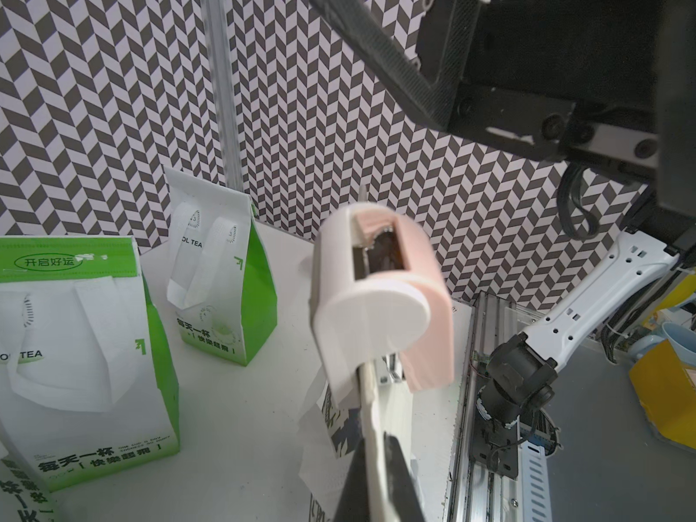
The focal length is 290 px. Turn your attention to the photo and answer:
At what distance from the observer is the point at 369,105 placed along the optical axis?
61.6cm

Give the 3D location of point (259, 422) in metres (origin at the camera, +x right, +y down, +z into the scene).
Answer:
(-0.125, 0.216, 0.408)

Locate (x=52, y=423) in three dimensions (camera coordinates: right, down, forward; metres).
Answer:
(-0.278, 0.145, 0.282)

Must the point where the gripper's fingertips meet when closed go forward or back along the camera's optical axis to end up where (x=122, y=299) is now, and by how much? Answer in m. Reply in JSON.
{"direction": "forward", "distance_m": 0.177}

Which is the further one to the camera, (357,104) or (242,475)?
(357,104)

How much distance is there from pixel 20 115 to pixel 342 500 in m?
0.633

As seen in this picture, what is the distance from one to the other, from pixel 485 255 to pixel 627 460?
41.3 cm

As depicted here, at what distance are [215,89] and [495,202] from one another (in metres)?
0.665

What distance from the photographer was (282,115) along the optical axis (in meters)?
0.704

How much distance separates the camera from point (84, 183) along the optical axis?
0.528 m

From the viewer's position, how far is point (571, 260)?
596 mm

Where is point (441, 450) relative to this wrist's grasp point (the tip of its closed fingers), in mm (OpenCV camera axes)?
(132, 206, 318)

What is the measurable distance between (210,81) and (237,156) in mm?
158

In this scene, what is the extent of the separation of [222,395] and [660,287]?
0.635 meters

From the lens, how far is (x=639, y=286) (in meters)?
0.329

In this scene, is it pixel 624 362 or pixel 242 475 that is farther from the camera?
pixel 624 362

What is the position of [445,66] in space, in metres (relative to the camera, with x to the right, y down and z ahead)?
(0.042, -0.077, 0.129)

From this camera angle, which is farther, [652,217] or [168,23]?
[168,23]

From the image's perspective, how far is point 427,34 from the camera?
0.425 feet

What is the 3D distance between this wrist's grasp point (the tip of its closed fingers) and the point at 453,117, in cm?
13.7

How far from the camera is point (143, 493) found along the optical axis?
333 millimetres

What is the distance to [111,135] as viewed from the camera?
1.795ft

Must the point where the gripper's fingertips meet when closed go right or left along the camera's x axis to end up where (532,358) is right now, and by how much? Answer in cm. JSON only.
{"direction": "right", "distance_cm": 23.8}

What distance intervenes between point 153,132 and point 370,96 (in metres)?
0.434

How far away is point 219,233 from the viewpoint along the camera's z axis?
1.245 ft

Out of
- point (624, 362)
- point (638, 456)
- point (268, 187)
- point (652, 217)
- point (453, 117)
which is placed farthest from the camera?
point (268, 187)

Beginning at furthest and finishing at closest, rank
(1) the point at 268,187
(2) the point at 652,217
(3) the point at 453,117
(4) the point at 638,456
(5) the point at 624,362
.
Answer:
(1) the point at 268,187 > (5) the point at 624,362 > (4) the point at 638,456 > (2) the point at 652,217 > (3) the point at 453,117
